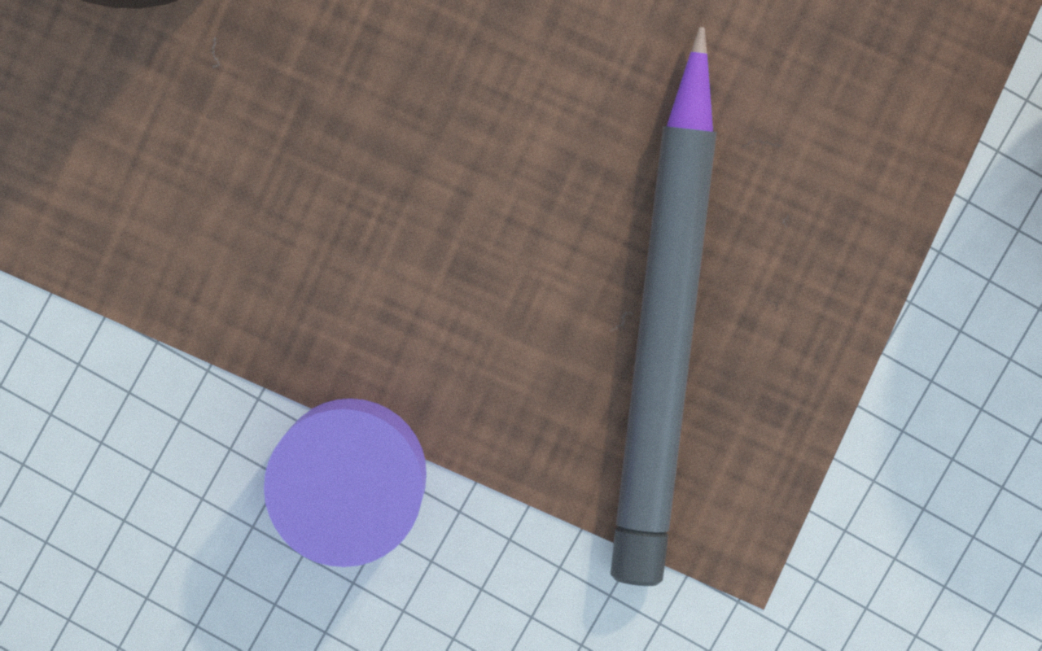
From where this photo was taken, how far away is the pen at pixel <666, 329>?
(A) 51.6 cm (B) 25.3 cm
A
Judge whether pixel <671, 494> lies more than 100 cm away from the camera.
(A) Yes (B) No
B
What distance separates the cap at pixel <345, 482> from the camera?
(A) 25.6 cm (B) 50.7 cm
B
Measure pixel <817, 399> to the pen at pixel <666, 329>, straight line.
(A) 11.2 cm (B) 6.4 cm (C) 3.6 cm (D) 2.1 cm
C
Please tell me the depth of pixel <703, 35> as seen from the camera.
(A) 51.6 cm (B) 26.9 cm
A
